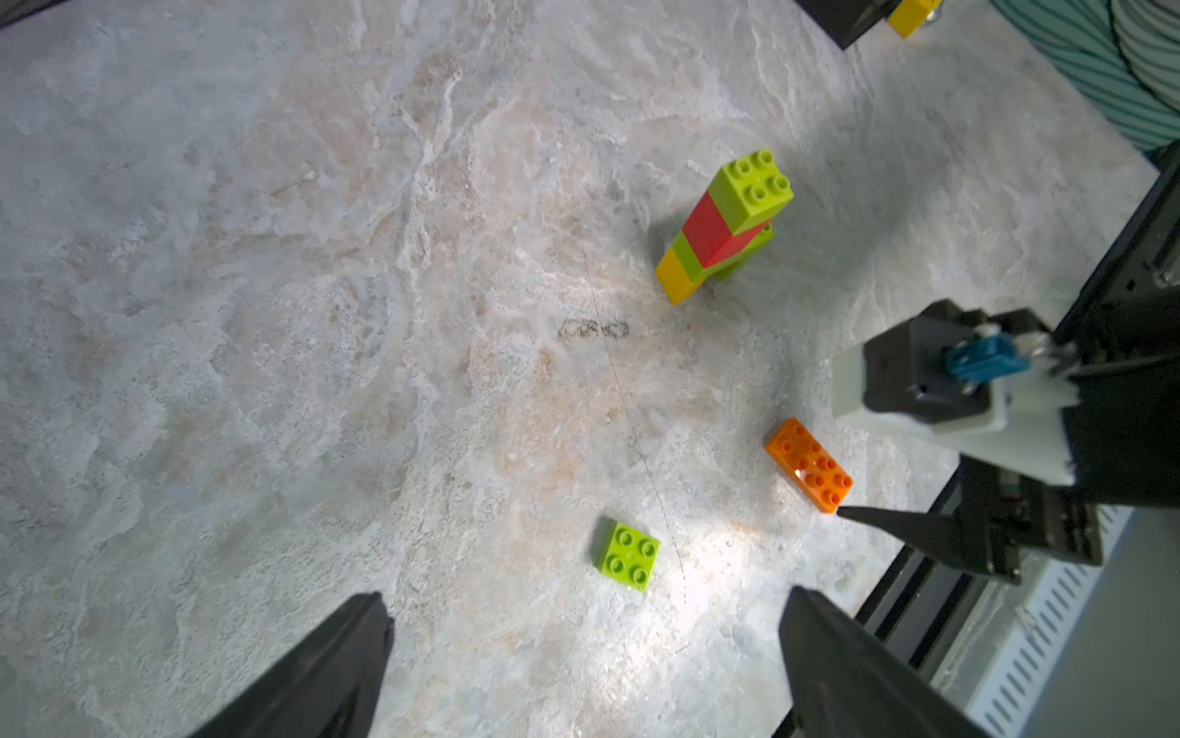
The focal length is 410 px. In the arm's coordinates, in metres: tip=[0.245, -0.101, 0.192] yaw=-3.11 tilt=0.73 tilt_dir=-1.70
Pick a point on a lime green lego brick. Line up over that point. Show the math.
Lime green lego brick: at (629, 557)
Where the gripper would land: (543, 530)
Gap right in the image ≈ 0.057 m
Gap up in the image ≈ -0.016 m
Image right, in the arm's axes = (cos(yaw), sin(yaw)) = (cos(-3.11), sin(-3.11)) = (-1.000, -0.032)
Image up, in the arm's axes = (-sin(yaw), cos(yaw)) = (0.032, -1.000)
Move = gap right * image right + gap up * image up = 0.057 * (-1.000, -0.032) + (-0.016) * (0.032, -1.000) = (-0.058, 0.014) m
Target = tip + move = (0.245, -0.101) + (-0.058, 0.014) = (0.187, -0.087) m
Length of the move = sqrt((-0.058)^2 + 0.014^2) = 0.060 m
Lined up before moving (within 0.02 m)? 0.060 >= 0.02, so no
